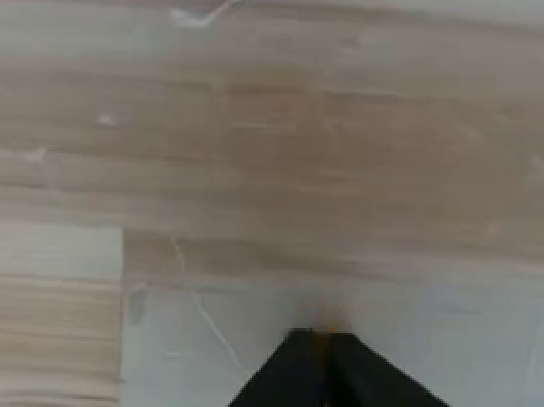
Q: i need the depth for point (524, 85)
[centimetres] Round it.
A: The camera is 9 cm from point (524, 85).
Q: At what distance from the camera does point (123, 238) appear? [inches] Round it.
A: About 4 in.
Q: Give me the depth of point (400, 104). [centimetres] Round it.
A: Estimated at 9 cm.
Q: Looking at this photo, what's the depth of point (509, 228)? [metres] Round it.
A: Roughly 0.10 m.
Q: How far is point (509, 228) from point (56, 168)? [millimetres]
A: About 64 mm, straight-line.
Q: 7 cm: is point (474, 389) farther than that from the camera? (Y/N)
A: Y.
